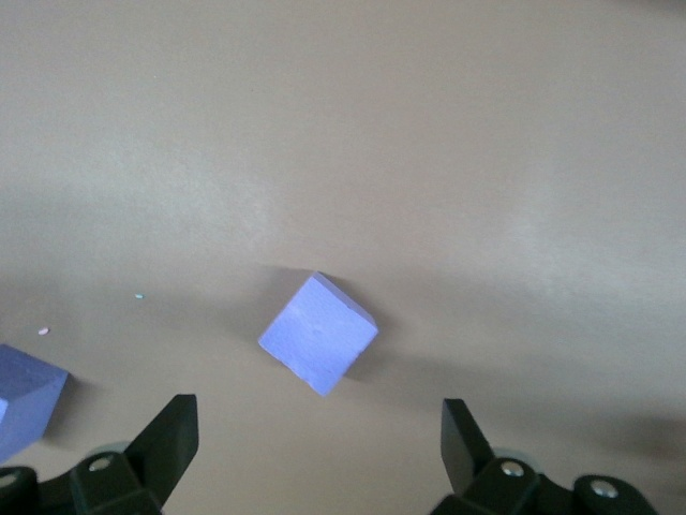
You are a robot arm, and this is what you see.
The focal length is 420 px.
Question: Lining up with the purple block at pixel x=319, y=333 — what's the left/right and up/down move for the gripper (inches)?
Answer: 0.3 to the left / 0.2 up

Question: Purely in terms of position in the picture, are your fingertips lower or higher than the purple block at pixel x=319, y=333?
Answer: lower

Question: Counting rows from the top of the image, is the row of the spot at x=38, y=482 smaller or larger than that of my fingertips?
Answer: larger

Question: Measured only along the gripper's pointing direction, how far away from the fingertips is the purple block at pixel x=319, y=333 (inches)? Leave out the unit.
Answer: 4.5

